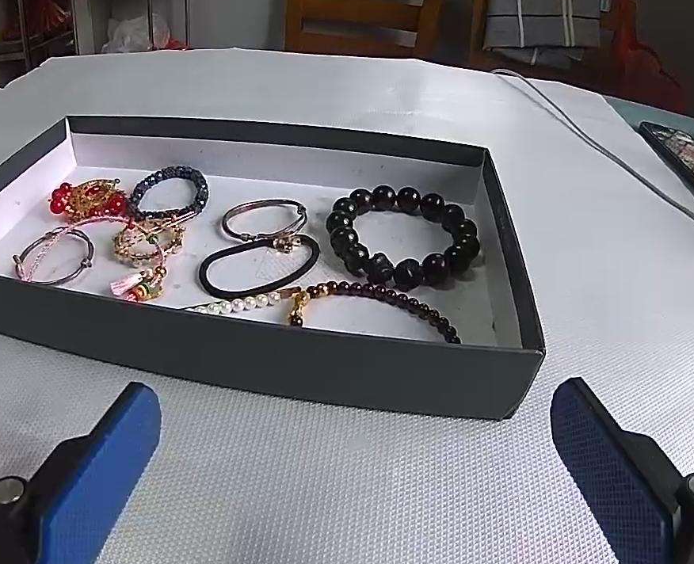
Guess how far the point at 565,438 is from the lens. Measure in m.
Roughly 0.102 m

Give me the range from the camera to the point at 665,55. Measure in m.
Roughly 0.979 m

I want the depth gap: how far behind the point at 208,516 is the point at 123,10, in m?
Roughly 0.932 m

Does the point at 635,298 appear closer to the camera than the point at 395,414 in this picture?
No

